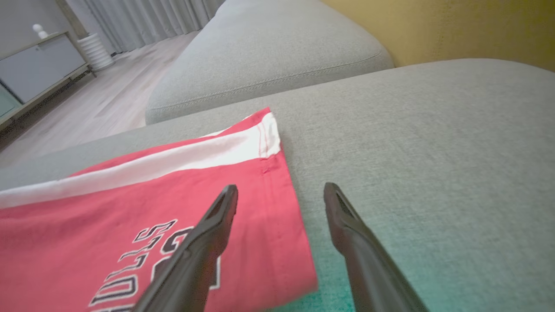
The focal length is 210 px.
At what distance from the camera does pixel (45, 29) appear? I need it in m.
2.09
At what distance from the camera does pixel (134, 114) appear? I need it in m.
1.32
At what distance from the camera does pixel (90, 111) appear? I need it in m.
1.56
At what distance from the camera does pixel (271, 212) appear? I need it in m.
0.13
